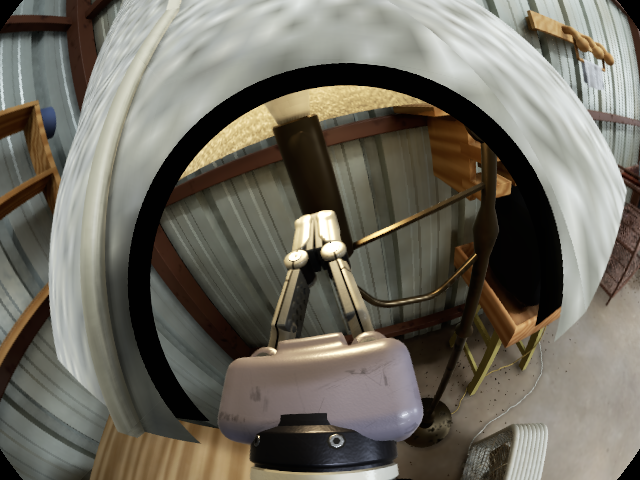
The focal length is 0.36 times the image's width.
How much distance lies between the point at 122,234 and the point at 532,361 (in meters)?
1.547

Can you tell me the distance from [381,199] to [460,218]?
366mm

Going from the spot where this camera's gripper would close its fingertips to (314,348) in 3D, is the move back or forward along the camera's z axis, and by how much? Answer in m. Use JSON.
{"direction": "back", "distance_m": 0.070}

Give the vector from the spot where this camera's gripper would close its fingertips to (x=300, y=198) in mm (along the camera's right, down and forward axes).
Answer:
(-16, -35, 67)

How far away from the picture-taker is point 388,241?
0.902 m

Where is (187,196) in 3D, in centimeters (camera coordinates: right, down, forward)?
(-46.1, -15.1, 70.1)

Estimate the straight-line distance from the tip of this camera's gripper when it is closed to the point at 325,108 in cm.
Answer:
27.8

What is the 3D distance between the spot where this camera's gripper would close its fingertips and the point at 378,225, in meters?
0.733

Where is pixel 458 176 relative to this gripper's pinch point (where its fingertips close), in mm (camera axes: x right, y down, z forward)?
(361, -164, 379)

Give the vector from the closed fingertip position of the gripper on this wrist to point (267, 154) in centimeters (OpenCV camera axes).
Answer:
(-15.4, -25.2, 50.9)

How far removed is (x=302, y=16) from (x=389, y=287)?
1.093 m

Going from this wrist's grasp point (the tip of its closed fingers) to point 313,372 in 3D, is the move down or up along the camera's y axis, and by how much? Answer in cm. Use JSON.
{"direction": "down", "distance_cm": 3.4}

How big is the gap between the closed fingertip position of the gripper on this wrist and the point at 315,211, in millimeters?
72

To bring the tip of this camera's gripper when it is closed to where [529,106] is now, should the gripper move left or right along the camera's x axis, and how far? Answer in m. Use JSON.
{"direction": "right", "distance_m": 0.021}

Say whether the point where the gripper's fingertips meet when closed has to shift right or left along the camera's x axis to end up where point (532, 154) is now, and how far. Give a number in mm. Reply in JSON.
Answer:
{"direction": "right", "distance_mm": 17}

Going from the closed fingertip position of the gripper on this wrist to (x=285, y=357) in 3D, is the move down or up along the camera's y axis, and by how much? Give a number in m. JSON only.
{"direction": "down", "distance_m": 0.034}

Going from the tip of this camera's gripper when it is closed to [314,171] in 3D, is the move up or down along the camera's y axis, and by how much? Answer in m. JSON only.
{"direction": "up", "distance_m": 0.054}

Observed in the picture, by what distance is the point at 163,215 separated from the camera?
0.791 m

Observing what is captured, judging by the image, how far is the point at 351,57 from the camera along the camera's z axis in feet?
0.047

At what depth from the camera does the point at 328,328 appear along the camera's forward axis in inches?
45.04
